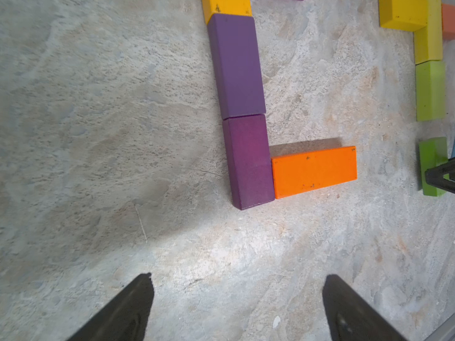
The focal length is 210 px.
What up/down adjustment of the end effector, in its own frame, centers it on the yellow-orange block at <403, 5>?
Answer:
Up 12.3 cm
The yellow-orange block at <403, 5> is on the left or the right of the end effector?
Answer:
Right
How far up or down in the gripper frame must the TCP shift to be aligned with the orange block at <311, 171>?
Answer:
Up 0.9 cm
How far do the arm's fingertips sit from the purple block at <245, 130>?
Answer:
8.3 cm
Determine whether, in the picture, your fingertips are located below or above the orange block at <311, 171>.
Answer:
Below
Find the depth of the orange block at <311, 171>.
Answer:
16.3 cm
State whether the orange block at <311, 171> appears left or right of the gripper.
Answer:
Right
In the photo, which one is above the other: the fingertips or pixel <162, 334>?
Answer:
The fingertips
